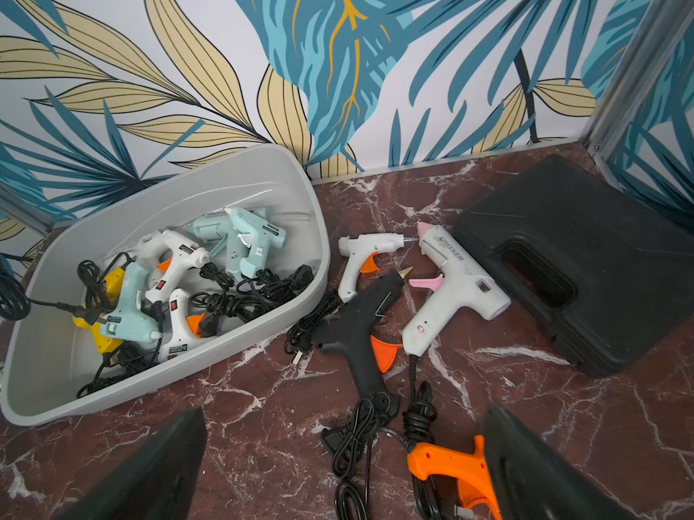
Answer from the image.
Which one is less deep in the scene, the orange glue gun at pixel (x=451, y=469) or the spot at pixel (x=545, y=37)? The orange glue gun at pixel (x=451, y=469).
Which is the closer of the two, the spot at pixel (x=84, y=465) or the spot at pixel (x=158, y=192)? The spot at pixel (x=84, y=465).
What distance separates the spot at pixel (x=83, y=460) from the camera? 39.7 cm.
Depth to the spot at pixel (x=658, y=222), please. 35.0 cm.
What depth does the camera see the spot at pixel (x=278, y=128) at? 52.4 cm.
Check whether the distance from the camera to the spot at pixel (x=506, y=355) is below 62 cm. Yes.
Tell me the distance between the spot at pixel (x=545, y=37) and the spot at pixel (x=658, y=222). 27.9 cm.
